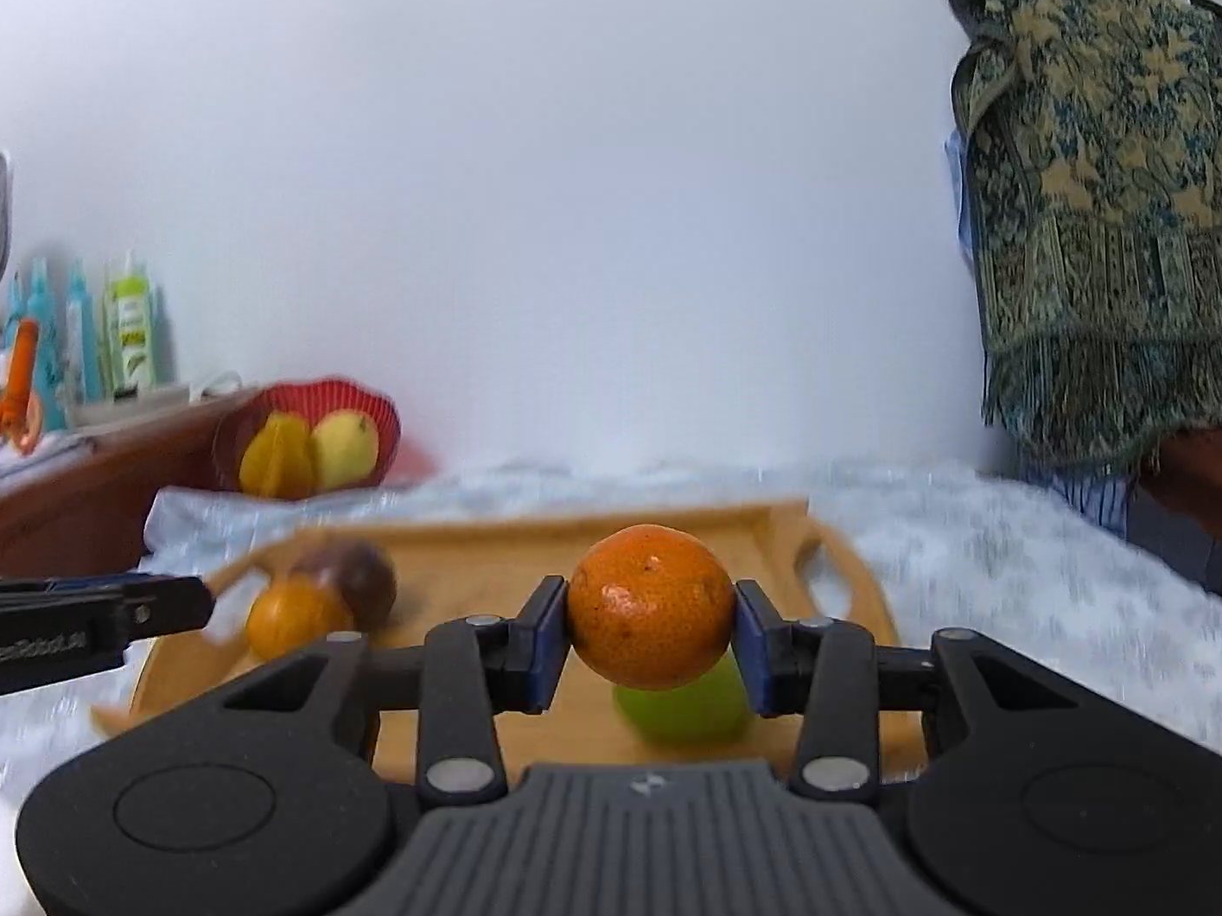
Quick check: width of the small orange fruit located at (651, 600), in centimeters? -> roughly 3.4 cm
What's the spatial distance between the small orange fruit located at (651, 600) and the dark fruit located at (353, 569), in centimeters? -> roughly 25.5 cm
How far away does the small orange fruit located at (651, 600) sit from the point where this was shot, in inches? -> roughly 4.7 in
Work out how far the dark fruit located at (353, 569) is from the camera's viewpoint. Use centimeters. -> roughly 31.5 cm
